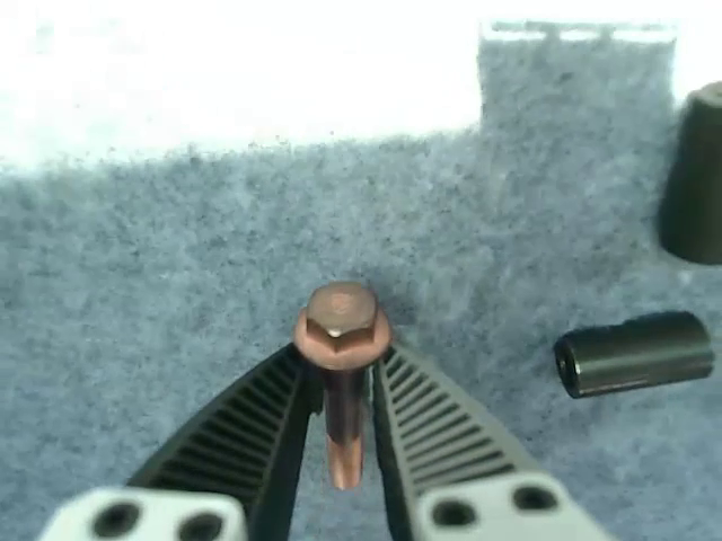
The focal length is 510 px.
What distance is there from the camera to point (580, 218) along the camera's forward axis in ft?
0.385

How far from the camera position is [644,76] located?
99 millimetres

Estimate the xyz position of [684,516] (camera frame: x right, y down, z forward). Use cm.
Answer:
(11.8, 9.0, 18.5)

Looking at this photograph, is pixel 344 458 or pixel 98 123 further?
pixel 344 458

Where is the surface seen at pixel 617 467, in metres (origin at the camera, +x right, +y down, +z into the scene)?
(0.085, 0.066, 0.170)

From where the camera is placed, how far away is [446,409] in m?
0.098

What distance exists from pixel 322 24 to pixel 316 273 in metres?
0.058

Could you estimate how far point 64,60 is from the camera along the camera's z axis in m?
0.103

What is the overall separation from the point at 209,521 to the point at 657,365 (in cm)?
10.9

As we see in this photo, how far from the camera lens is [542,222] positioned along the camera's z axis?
11.9 centimetres

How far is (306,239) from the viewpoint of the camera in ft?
0.408

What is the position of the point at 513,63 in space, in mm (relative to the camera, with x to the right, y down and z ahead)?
(30, -40, 99)

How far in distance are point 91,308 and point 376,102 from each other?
0.316 ft

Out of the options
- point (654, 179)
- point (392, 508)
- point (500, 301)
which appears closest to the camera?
point (392, 508)

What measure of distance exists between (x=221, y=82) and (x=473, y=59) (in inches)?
1.98

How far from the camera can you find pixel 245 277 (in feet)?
0.434

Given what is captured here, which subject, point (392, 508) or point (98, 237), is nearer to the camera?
point (392, 508)

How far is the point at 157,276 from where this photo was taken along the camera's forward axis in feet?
0.437

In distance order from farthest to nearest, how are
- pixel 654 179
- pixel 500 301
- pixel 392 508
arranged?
pixel 500 301, pixel 654 179, pixel 392 508

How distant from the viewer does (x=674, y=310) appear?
0.431 feet

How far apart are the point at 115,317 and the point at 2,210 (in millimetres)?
38

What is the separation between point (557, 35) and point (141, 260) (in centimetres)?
10.7

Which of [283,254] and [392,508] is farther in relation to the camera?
[283,254]
